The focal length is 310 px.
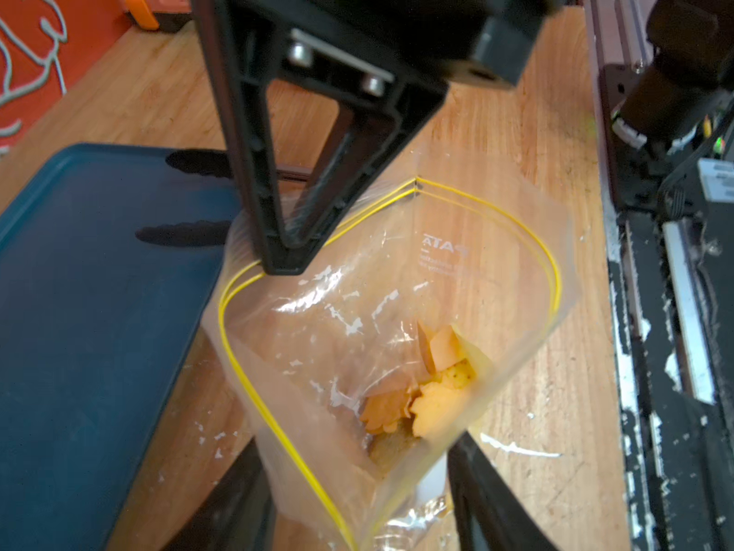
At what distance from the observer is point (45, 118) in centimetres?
42.3

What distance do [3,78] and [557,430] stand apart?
739 mm

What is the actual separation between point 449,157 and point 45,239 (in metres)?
0.430

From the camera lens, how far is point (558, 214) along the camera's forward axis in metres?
0.283

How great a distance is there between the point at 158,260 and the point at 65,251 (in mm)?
106

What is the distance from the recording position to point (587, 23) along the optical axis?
40.7 centimetres

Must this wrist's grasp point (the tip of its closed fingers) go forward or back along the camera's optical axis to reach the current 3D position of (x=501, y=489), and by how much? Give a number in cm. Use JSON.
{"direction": "back", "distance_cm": 2.4}

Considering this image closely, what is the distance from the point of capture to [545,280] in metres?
0.257

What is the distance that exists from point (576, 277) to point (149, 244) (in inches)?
15.45

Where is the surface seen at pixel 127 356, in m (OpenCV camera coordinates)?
(-0.198, 0.062, 0.257)

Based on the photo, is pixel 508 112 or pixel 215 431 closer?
pixel 215 431

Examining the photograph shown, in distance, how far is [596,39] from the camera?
0.391 meters

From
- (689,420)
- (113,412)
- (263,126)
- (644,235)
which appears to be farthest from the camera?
(644,235)

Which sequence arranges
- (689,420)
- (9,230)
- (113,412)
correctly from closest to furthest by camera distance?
(689,420)
(113,412)
(9,230)

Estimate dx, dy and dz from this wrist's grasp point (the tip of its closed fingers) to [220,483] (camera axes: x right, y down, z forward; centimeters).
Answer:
(-3.4, -0.2, -2.3)

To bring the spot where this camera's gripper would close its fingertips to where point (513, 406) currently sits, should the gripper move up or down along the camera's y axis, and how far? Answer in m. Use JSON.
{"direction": "down", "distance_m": 0.038}

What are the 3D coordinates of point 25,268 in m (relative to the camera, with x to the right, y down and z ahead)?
(-0.338, -0.006, 0.305)

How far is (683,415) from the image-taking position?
20.9 centimetres

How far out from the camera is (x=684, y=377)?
0.219 meters

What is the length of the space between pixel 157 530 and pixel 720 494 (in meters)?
0.355

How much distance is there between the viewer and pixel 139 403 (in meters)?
0.241

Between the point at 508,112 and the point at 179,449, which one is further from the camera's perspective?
the point at 508,112

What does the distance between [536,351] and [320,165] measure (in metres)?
0.205

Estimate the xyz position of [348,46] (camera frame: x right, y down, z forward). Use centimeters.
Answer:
(-0.5, -5.5, 7.8)

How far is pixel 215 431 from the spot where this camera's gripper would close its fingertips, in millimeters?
184

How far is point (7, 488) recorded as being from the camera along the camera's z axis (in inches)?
8.78
